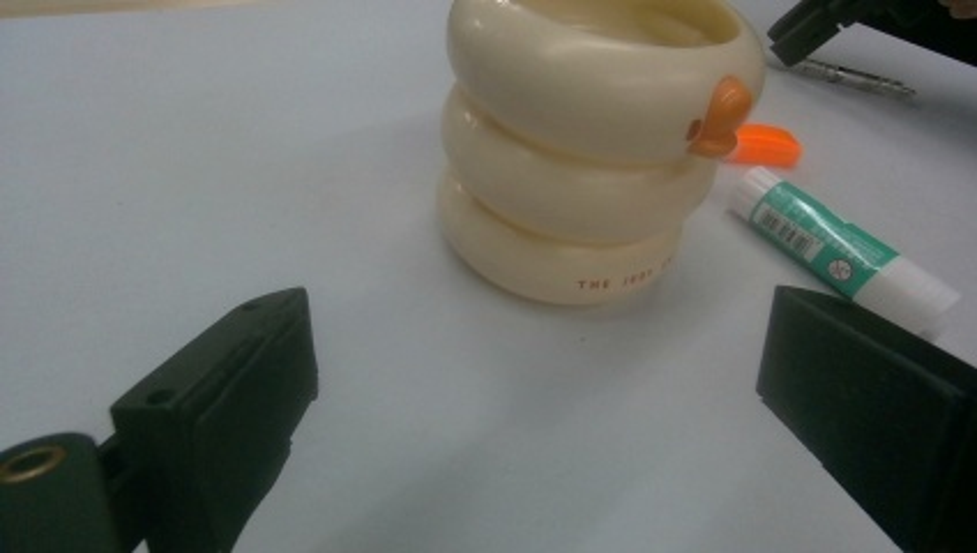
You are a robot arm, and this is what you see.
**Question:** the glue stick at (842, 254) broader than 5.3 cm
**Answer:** No

